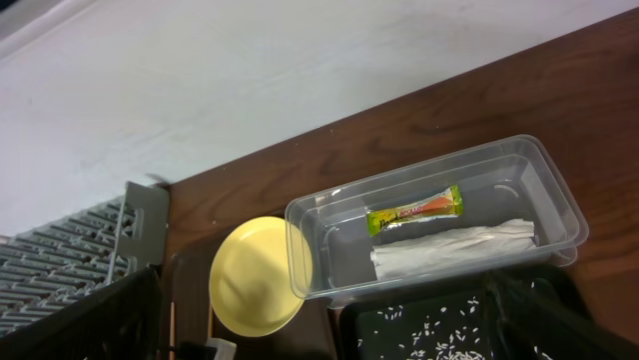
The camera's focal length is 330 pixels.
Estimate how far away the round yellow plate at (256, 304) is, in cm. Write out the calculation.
Physical span ≈ 17.9 cm
Edges: (239, 227), (264, 334)
Apparent span = √((264 - 239)² + (334 - 227)²) = 110 px
Depth = focal length × physical span / apparent span = 330 × 17.9 / 110 = 53.7 cm
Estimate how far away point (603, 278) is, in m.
0.365
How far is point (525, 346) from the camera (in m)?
0.073
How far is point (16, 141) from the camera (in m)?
0.536
